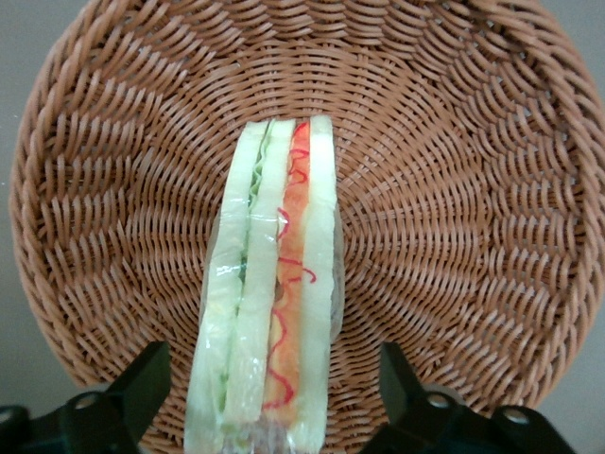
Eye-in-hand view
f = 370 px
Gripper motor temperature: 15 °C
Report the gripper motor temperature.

15 °C

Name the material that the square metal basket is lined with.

The basket isn't square or metal; it's a round woven wicker one, and no lining is visible.

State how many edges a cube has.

12 edges

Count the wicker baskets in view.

One basket

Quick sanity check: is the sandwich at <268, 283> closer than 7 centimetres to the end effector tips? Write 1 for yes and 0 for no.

1

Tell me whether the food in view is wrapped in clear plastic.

Yes, it is in a clear plastic wrapper.

